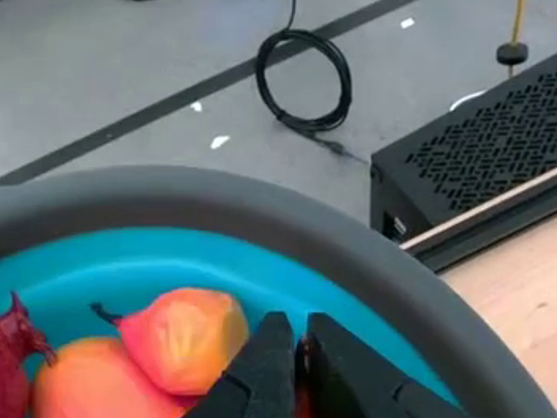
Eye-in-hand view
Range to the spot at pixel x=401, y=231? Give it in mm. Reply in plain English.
That's 757 mm.
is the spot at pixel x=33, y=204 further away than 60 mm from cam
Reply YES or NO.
YES
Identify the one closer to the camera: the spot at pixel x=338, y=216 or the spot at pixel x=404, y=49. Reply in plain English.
It looks like the spot at pixel x=338, y=216 is nearer.
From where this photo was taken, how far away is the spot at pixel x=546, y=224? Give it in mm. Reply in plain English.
That's 340 mm.
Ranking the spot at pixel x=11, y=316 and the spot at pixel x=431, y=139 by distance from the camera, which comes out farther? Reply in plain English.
The farther one is the spot at pixel x=431, y=139.
